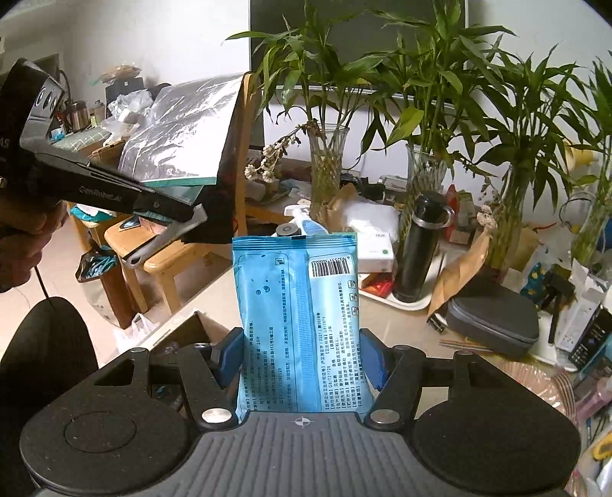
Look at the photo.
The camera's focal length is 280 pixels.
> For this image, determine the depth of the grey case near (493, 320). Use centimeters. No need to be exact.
Roughly 44 cm from the viewpoint.
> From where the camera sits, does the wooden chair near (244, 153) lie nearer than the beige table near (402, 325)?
no
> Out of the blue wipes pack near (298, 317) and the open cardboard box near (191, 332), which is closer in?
Looks like the blue wipes pack.
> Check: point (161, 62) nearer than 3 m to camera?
yes
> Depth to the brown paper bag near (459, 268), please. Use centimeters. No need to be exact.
Around 53 cm.
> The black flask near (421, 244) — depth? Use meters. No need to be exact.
It's 0.51 m away.
